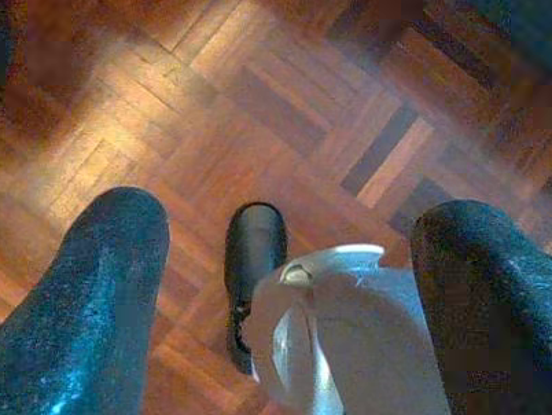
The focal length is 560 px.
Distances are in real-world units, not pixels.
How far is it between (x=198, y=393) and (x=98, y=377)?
0.641 meters

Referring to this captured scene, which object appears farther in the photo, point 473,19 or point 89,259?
point 473,19

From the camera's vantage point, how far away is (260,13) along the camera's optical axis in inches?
25.13

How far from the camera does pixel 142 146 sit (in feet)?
2.089

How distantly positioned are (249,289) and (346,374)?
38.6 centimetres

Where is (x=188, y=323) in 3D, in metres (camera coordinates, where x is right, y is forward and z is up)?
(-0.104, 0.656, -0.138)

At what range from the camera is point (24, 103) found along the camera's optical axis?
0.623m

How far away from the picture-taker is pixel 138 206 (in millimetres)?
93

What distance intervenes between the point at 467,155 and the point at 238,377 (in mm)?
383

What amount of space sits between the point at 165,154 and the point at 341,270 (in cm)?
40.1

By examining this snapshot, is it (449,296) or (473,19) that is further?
(473,19)

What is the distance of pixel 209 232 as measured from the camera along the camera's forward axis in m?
0.651

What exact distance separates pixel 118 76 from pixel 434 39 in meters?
0.374

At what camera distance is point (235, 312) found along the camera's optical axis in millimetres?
626

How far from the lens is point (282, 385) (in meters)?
0.354

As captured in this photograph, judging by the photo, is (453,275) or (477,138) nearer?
(453,275)

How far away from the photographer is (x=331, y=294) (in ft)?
0.865

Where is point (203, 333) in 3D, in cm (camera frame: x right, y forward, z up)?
(-8.7, 65.9, -15.0)

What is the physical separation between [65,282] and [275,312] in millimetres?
298

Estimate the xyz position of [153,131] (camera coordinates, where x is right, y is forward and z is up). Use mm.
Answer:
(-144, 637, 88)

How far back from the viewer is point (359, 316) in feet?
0.760
